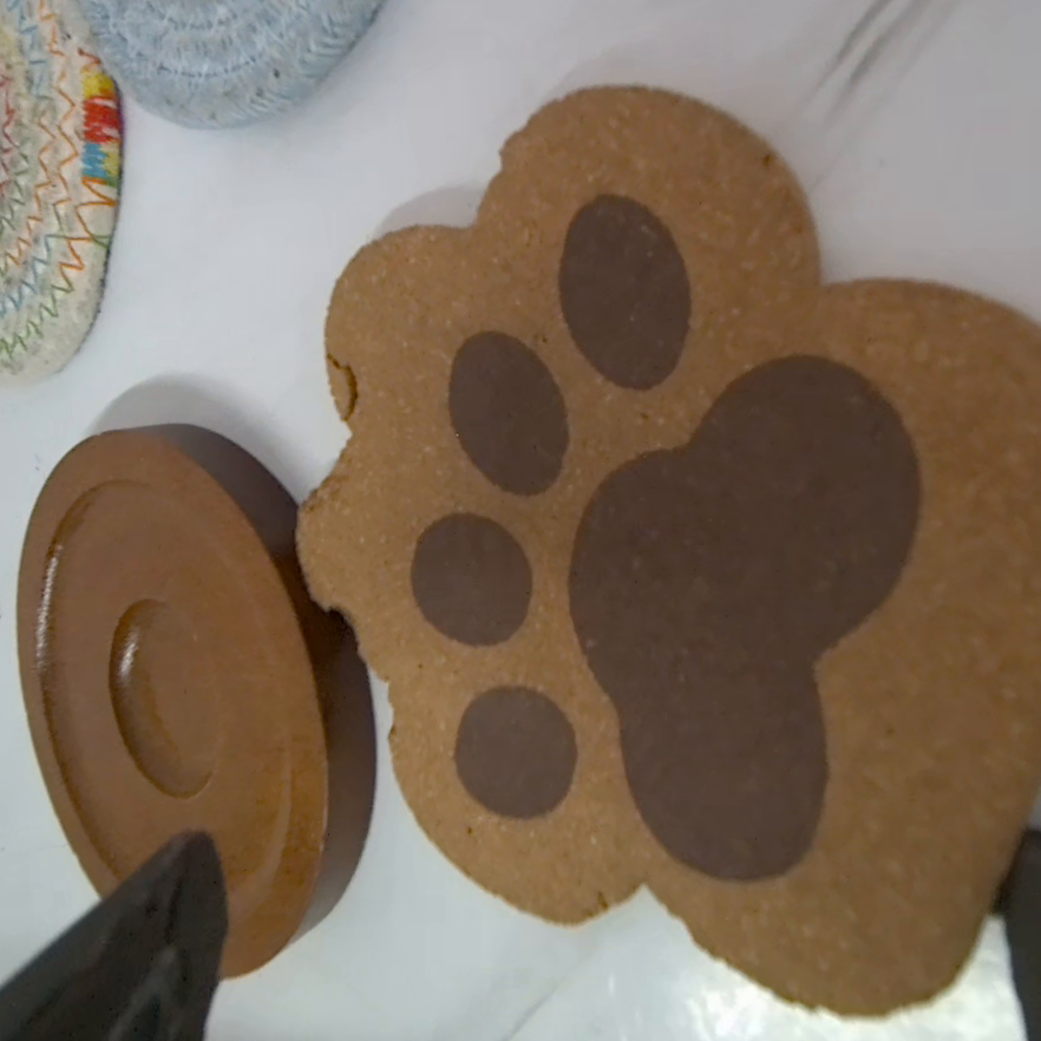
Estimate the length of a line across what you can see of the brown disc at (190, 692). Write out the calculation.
True span ≈ 10.5 cm
Opposite edges: (84, 442), (293, 935)
Apparent span = sqrt((293 - 84)^2 + (935 - 442)^2) = 535 px
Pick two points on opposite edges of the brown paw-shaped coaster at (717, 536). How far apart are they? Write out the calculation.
True span ≈ 10.6 cm
Opposite edges: (538, 914), (811, 224)
Apparent span = sqrt((811 - 538)^2 + (914 - 224)^2) = 742 px
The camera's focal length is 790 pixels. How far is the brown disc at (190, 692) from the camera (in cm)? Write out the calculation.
Distance = focal length * true span / apparent span = 790 * 10.5 / 535 = 15.5 cm
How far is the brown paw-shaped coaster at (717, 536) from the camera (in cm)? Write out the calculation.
Distance = focal length * true span / apparent span = 790 * 10.6 / 742 = 11.3 cm
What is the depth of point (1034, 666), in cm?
8.8
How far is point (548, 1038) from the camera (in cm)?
13.6
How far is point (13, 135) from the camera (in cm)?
18.4
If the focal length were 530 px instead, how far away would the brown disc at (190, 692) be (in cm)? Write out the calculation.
Distance = focal length * true span / apparent span = 530 * 10.5 / 535 = 10.4 cm
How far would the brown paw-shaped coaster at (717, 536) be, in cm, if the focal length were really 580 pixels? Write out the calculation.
Distance = focal length * true span / apparent span = 580 * 10.6 / 742 = 8.3 cm
